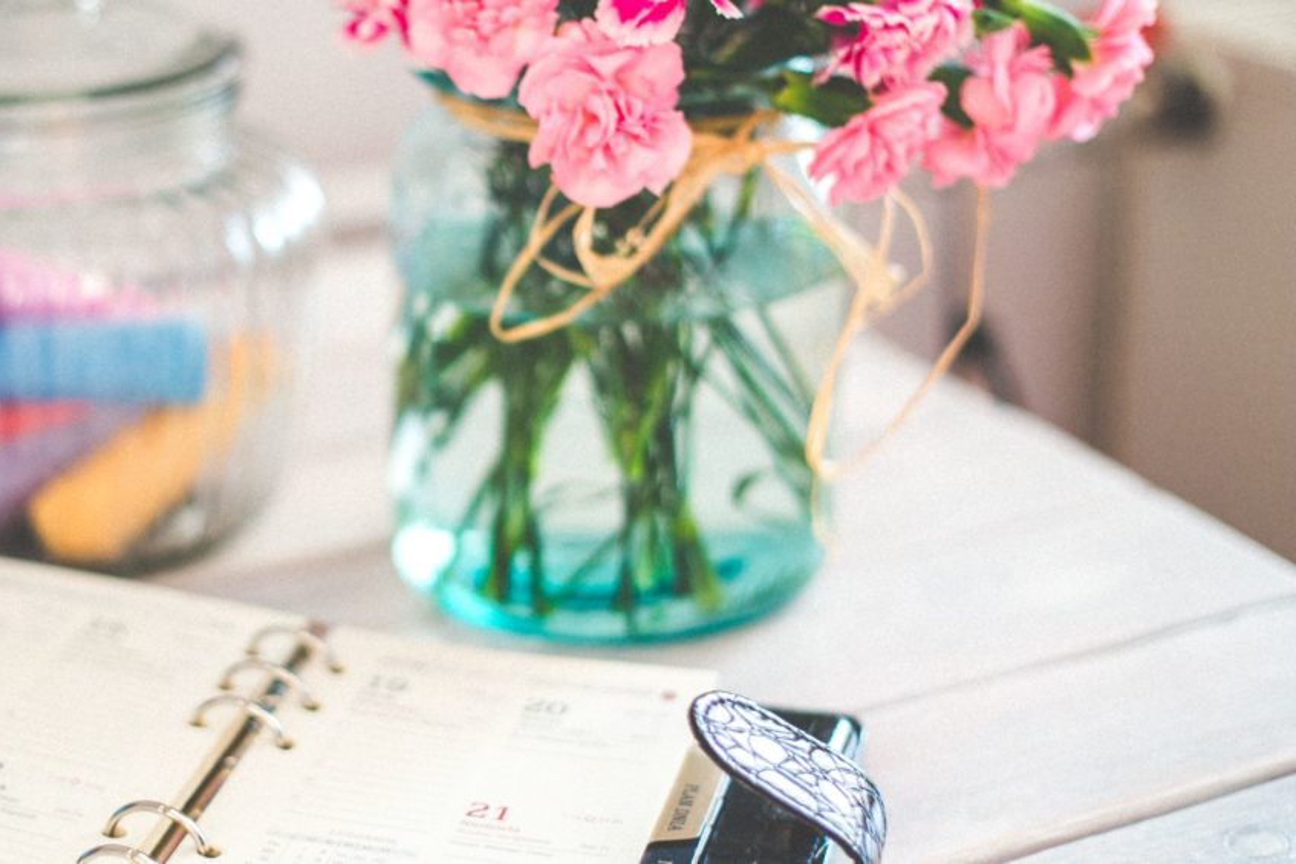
Camera-to-teal glass mason jar near x=605, y=406 range (metres)? Round it. Return JSON. -> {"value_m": 0.68}
What distance separates the pink carnation near x=606, y=113 from the camera (metres)? Round it. Return JSON. -> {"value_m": 0.59}
Please compute the straight-line distance between the teal glass mason jar near x=605, y=406 and the pink carnation near x=606, y=113. Answer in metres. Round it. Return JSON. -> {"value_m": 0.11}
Give the depth of the raffia twine bow relative to the camera. Answer in metres. Round it. Return JSON. -> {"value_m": 0.65}
The surface at x=101, y=107 vs the surface at x=560, y=127: how much deeper into the scene is the first (metres)? Round it. Return JSON. -> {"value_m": 0.13}
Where along the depth axis is the surface at x=784, y=416, counting from the camera (metres)? Round it. Return JSON. -> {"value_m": 0.70}
Along the viewing direction, how far away is the surface at x=444, y=406 (metres)? Round it. Return JSON. -> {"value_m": 0.71}
